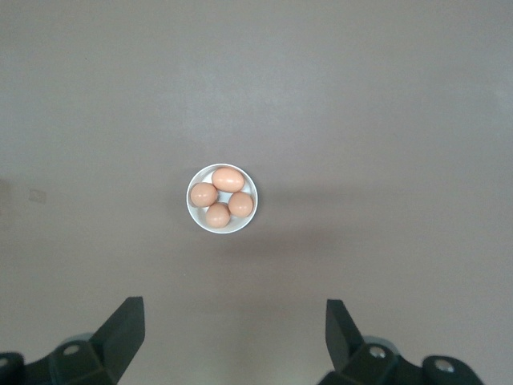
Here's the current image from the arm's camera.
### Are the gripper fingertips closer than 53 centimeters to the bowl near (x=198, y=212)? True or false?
True

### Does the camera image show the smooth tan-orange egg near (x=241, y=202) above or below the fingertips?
Above

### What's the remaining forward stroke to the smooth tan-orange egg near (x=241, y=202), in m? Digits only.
0.359

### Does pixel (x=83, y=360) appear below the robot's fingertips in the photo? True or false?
True

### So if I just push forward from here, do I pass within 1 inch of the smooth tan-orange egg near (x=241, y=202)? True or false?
True

